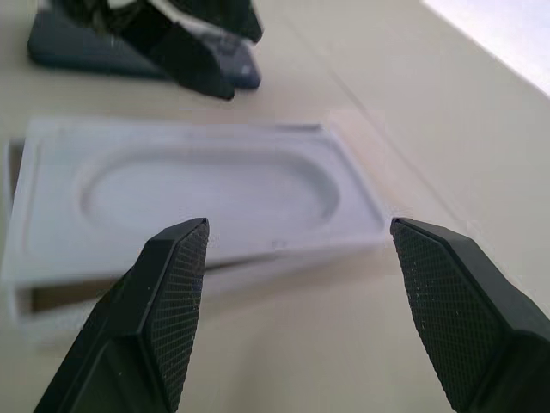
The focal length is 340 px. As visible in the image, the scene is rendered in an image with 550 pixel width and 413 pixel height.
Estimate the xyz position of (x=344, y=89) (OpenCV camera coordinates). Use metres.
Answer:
(0.072, -0.115, 0.332)

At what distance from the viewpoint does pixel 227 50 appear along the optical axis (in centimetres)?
29.6

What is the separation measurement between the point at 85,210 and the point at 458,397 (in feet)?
0.532

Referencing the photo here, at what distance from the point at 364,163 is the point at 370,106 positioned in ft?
0.312

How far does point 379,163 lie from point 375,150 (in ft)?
0.051

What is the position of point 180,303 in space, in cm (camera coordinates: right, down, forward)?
(-1.9, 2.1, 7.2)

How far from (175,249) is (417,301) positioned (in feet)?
0.196

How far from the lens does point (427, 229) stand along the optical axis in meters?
0.084

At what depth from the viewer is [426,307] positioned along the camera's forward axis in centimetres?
7.9

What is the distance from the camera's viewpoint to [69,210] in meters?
0.159

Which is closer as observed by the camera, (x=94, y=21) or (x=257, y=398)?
(x=257, y=398)

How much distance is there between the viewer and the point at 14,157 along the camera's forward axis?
0.172 metres

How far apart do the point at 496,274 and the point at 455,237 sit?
0.013 metres

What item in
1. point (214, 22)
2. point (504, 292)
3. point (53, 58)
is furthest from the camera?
point (53, 58)

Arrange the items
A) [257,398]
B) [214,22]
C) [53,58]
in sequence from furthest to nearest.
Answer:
[53,58], [214,22], [257,398]

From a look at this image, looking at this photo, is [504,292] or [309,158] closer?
[504,292]

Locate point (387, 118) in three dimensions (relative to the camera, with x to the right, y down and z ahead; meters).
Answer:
(0.109, -0.083, 0.316)

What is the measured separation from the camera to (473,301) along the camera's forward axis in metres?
0.062

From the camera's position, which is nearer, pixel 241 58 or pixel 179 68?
pixel 179 68

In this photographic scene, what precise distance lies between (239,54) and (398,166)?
16.7 centimetres

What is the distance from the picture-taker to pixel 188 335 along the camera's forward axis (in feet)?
0.255

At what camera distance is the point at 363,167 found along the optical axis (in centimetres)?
25.2

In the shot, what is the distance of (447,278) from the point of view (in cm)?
7.0
